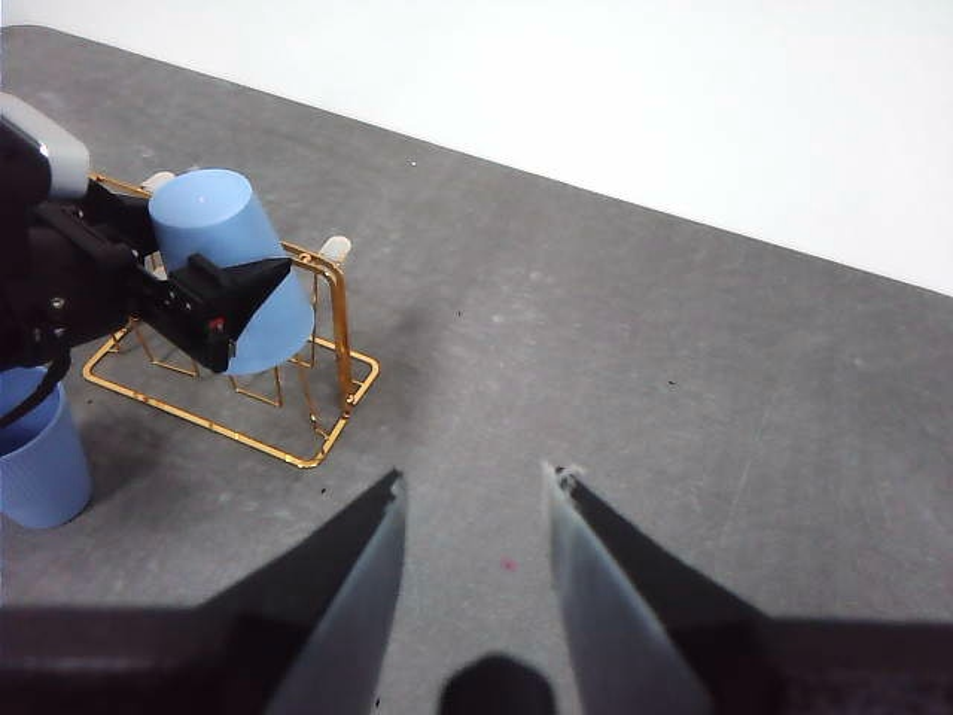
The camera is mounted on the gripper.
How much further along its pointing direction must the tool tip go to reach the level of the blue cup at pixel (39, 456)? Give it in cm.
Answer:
Around 25.8 cm to go.
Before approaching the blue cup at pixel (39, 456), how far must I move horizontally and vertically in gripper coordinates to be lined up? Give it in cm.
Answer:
It's 28.2 cm left and 14.1 cm down.
